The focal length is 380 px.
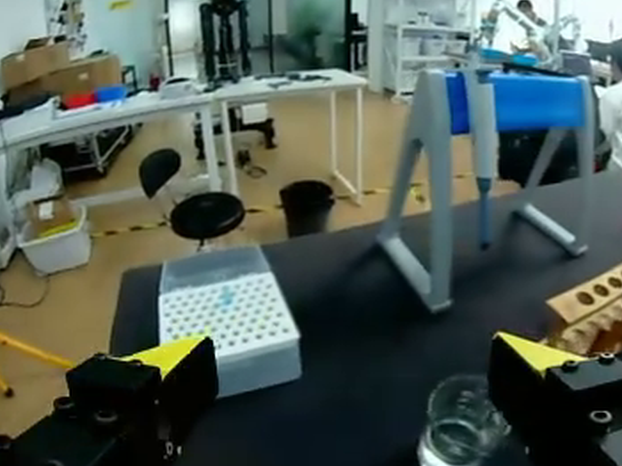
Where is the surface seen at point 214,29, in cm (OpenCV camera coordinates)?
(-85.2, -167.2, 275.9)

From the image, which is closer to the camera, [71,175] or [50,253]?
[50,253]

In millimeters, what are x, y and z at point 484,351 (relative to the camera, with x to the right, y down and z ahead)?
(188, 135, 374)

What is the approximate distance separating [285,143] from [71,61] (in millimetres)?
2525

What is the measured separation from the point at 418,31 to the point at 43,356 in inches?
192.00

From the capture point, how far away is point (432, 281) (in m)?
0.423

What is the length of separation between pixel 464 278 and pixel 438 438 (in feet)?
0.945

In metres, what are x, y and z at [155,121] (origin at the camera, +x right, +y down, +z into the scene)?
(-1.882, -1.277, 4.101)

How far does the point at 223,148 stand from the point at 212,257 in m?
3.022

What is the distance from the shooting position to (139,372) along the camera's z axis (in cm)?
7.8

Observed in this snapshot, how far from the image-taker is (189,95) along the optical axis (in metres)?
1.663

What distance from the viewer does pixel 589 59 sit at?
1.828m

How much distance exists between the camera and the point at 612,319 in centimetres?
29.3

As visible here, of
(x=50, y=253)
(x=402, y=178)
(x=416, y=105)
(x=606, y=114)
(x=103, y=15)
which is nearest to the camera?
(x=416, y=105)

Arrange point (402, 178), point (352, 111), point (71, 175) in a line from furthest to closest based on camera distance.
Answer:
point (352, 111)
point (71, 175)
point (402, 178)

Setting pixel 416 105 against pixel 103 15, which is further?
pixel 103 15

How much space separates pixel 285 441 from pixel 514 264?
0.402m

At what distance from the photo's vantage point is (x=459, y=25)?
4.224 m

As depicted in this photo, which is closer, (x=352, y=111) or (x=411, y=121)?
(x=411, y=121)

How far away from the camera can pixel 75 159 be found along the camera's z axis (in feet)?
8.636

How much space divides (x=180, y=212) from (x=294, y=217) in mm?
548

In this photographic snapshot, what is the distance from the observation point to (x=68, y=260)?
1.724m

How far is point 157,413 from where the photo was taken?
0.075m
